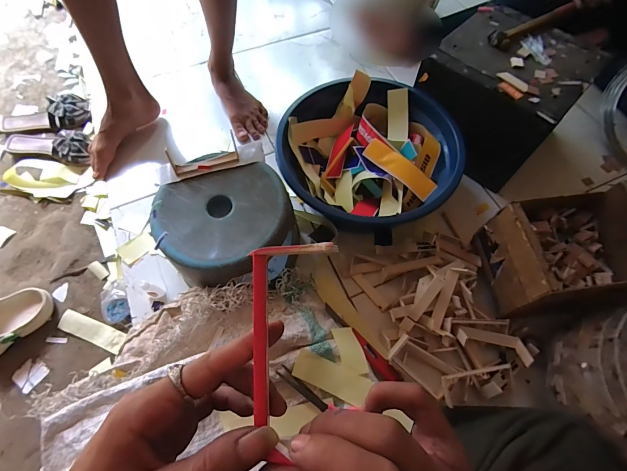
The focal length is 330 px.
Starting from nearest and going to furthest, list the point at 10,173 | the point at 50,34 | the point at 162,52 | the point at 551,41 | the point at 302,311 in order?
the point at 302,311 → the point at 551,41 → the point at 10,173 → the point at 162,52 → the point at 50,34

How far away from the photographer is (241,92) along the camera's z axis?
31.99 inches

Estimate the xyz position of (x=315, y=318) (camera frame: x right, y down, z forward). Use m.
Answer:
(0.003, 0.143, 0.569)

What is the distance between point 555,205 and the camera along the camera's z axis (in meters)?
0.550

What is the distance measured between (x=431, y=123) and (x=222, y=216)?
45.2cm

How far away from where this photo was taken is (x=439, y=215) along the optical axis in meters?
0.710

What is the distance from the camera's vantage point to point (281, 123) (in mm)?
652

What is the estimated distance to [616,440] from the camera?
1.431 feet

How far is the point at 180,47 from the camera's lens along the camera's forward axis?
3.174 feet

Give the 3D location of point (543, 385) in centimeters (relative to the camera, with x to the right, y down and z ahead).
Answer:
(38.0, 24.7, 54.2)

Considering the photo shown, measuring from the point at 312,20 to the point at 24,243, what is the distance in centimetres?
100.5

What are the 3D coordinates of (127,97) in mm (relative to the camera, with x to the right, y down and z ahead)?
(-422, -313, 744)

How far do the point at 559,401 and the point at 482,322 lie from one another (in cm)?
15.1

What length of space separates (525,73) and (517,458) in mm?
629

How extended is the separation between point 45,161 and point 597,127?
1.390m

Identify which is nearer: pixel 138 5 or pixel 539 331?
pixel 539 331

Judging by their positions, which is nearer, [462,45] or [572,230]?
[572,230]

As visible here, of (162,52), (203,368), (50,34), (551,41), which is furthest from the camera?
(50,34)

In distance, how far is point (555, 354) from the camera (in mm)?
522

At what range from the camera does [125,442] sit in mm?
167

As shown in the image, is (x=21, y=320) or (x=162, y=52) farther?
(x=162, y=52)

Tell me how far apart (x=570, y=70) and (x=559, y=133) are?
195 mm

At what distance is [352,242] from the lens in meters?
0.673
